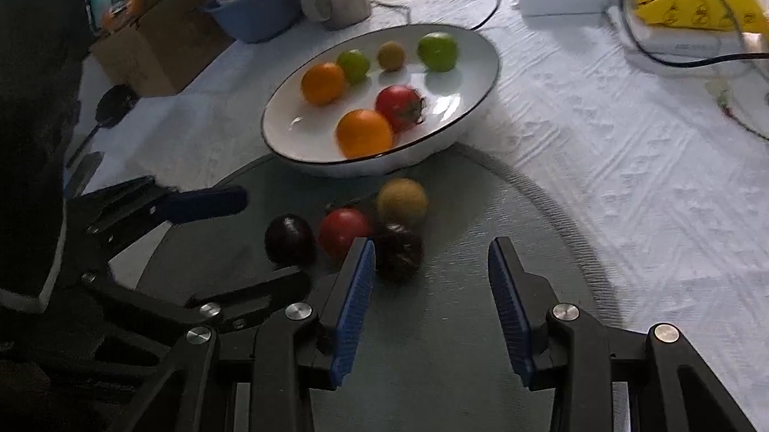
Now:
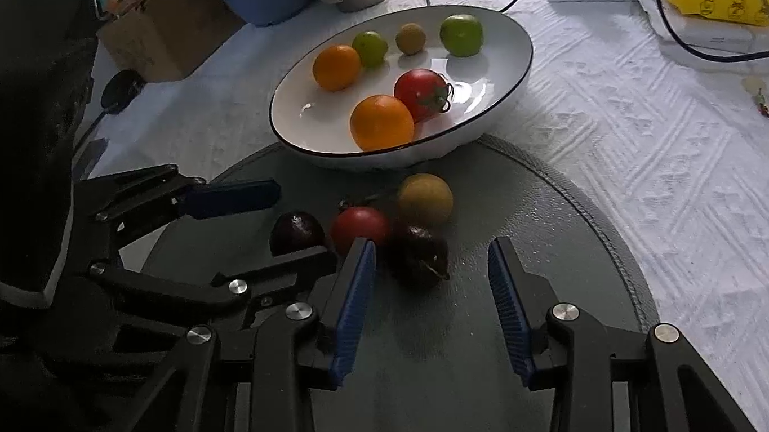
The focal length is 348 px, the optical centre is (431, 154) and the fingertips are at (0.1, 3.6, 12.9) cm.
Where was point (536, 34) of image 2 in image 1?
[508, 49]
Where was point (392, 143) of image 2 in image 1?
[372, 152]
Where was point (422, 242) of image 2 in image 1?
[400, 241]
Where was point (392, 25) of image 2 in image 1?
[374, 43]
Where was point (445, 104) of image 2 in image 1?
[420, 116]
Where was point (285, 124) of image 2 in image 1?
[276, 136]
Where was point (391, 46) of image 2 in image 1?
[372, 63]
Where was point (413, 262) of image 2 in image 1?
[394, 260]
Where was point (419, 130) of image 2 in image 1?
[396, 140]
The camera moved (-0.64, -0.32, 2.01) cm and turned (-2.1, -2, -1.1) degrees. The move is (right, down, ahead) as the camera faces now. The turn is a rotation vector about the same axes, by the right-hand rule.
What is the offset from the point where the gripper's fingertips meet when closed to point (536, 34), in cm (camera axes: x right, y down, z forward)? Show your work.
Same point in image 1: (508, 49)
Lens distortion: too large to triangulate
Estimated depth ≈ 26.5 cm
Right of the camera ≈ 8.7 cm
Down from the camera ≈ -9.9 cm
Offset = (right, down, depth) - fingertips = (8.7, -9.9, 26.5) - (0.1, 3.6, 12.9) = (8.6, -13.5, 13.6) cm
Between the fingers? no
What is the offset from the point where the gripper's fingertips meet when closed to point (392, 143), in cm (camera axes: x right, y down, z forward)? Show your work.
Same point in image 1: (372, 152)
Lens distortion: small
Without the rotation = (372, 152) rotated by (2.1, 2, 1.1) degrees = (385, 138)
Disparity in x = 385 - 392 = -7 px, too small to triangulate
Estimated depth ≈ 17.3 cm
Right of the camera = (x - centre x) · depth / focal length = (392 - 431) · 17.3 / 348 = -1.9 cm
Down from the camera = (y - centre y) · depth / focal length = (143 - 154) · 17.3 / 348 = -0.5 cm
Offset = (right, down, depth) - fingertips = (-1.9, -0.5, 17.3) - (0.1, 3.6, 12.9) = (-2.0, -4.1, 4.4) cm
Between the fingers? no
